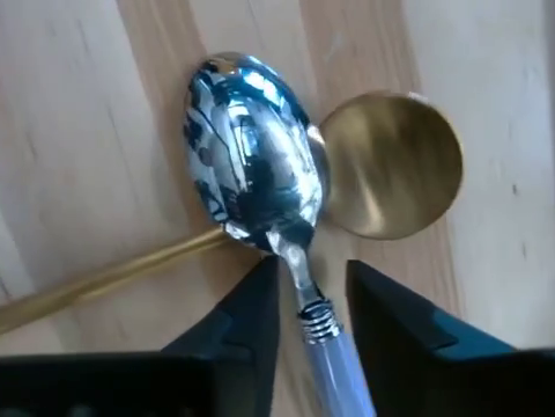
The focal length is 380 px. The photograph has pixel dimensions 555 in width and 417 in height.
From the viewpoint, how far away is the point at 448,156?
99 mm

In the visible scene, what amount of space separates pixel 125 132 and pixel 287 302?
0.067m

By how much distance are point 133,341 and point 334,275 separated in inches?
2.47

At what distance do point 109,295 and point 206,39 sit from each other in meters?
0.074

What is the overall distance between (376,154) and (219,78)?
45 mm

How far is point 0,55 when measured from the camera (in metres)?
0.089

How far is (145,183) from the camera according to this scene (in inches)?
3.98

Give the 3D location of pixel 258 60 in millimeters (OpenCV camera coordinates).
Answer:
(-5, -38, 98)

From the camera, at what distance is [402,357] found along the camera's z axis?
0.068m

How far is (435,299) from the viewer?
125 mm

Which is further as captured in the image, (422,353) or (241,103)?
(241,103)

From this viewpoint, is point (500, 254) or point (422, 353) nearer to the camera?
point (422, 353)

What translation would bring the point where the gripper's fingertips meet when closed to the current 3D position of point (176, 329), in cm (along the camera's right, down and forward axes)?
(-4.3, 1.7, 0.2)

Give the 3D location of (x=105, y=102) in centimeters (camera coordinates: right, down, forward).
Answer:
(-4.3, -2.7, 9.5)

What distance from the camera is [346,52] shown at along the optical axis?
103 mm

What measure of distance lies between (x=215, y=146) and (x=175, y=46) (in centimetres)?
2.9

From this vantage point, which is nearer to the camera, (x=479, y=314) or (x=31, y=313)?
(x=31, y=313)

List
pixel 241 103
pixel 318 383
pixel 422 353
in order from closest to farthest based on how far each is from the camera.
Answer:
pixel 422 353, pixel 241 103, pixel 318 383

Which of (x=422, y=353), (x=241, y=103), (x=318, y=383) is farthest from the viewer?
(x=318, y=383)

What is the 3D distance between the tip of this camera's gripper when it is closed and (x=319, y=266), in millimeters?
6

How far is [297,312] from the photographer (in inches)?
4.58

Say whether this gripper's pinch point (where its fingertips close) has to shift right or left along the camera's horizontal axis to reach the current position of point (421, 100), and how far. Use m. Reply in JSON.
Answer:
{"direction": "right", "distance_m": 0.025}

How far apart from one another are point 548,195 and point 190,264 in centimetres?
12.0

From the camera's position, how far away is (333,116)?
0.102 m

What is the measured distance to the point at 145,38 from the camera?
9.4cm

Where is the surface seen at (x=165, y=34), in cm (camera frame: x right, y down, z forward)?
(-2.8, -4.4, 9.4)

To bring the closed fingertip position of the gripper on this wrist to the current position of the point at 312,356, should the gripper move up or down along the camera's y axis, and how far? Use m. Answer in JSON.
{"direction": "down", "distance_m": 0.024}
